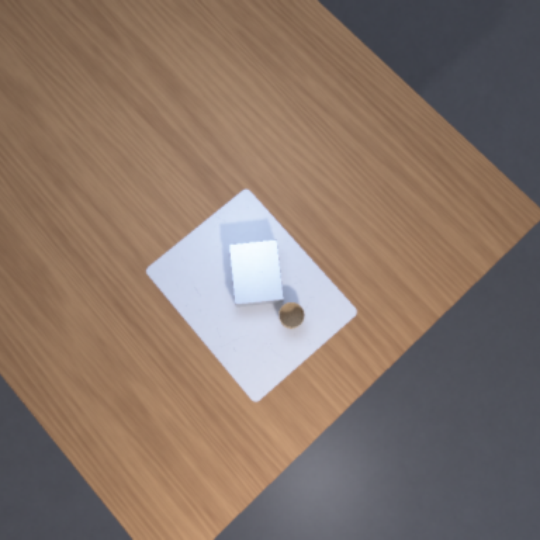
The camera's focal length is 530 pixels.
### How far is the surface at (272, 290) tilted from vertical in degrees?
90°

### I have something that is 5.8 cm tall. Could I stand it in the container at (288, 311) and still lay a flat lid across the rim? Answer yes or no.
no

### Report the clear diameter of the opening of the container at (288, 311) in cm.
4.5 cm

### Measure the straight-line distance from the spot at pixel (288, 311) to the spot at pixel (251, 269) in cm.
10.7 cm

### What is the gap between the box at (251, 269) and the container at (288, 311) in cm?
0.8 cm

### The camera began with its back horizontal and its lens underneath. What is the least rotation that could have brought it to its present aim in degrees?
12°

